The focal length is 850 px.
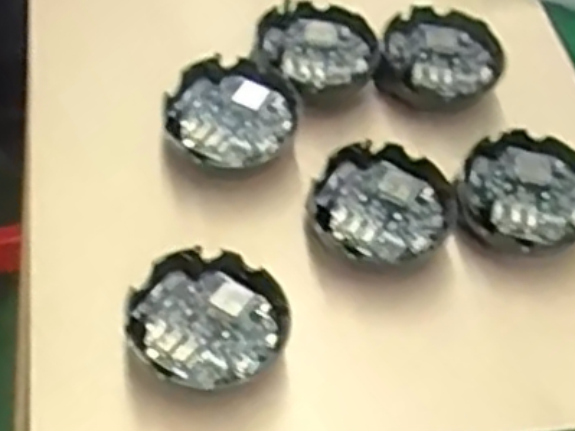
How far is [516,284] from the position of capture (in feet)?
1.418

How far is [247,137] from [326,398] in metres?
0.141

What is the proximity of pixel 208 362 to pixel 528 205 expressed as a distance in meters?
0.184

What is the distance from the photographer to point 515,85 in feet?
1.693

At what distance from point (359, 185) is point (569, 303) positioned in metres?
0.123

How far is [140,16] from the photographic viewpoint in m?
0.584

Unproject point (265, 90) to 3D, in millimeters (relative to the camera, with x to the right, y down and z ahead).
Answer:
(-12, -68, 463)

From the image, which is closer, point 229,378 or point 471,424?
point 229,378

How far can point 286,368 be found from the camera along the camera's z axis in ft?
1.293

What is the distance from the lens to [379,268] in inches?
16.98

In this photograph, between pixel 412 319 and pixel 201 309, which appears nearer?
pixel 201 309

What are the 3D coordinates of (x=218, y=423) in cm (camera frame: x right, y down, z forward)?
(-3.1, 9.3, 37.5)

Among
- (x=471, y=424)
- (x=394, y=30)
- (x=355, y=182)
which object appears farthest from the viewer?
(x=394, y=30)

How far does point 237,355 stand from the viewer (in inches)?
14.43

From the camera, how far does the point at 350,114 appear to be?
1.636ft

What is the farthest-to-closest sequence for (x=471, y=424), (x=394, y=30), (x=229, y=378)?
(x=394, y=30) → (x=471, y=424) → (x=229, y=378)

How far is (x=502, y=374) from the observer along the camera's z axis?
402mm

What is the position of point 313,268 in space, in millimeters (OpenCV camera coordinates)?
(13, 27, 431)

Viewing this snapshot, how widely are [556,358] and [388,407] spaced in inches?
3.51

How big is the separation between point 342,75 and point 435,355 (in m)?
0.165

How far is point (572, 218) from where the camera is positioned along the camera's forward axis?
0.425m

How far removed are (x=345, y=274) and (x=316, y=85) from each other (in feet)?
0.359

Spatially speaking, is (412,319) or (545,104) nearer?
(412,319)
